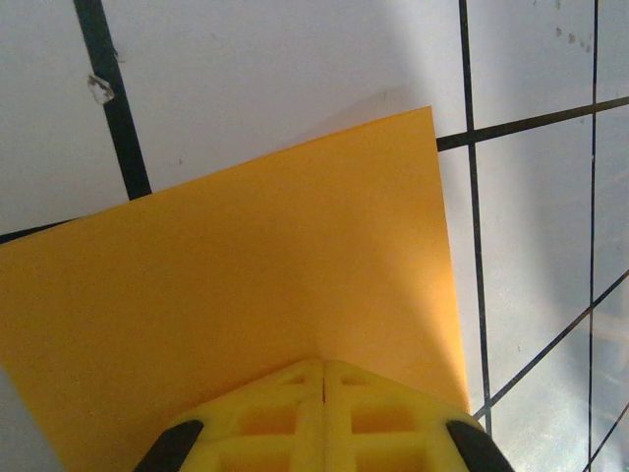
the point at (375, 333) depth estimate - 10.3 centimetres
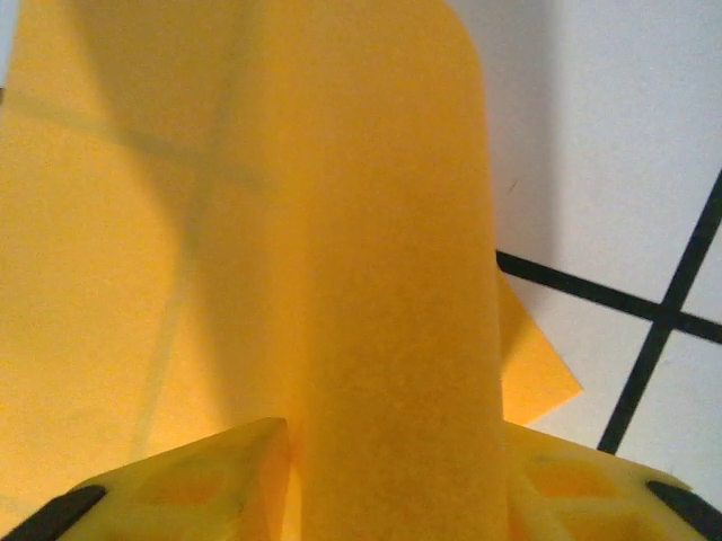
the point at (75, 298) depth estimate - 10.6 centimetres
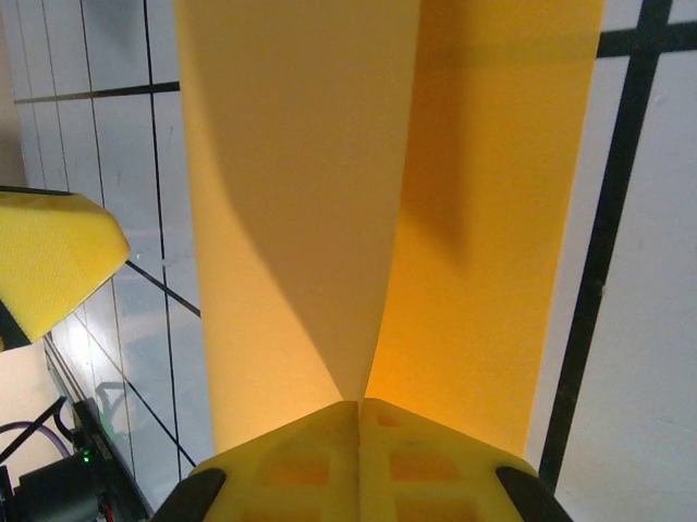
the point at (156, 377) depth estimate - 26.7 centimetres
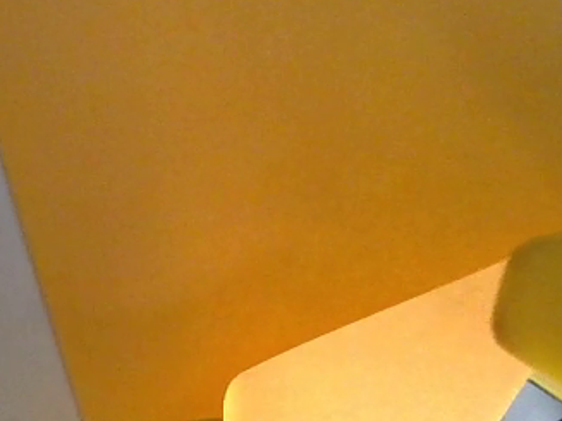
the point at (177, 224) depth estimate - 11.4 centimetres
